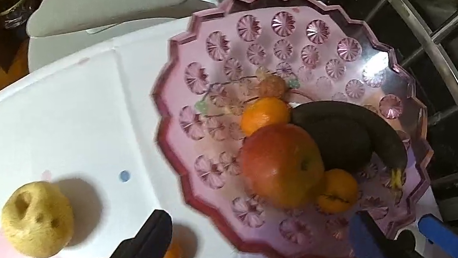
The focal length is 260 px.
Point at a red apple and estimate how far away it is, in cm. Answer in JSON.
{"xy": [279, 170], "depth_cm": 18.1}
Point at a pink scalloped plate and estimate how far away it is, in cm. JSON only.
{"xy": [300, 46], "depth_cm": 28.4}
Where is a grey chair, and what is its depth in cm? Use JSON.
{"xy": [112, 4], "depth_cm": 25.3}
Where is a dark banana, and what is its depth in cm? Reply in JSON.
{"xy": [368, 131], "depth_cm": 24.8}
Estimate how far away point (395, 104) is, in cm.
27.3
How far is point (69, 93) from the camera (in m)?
0.226
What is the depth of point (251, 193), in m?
0.216
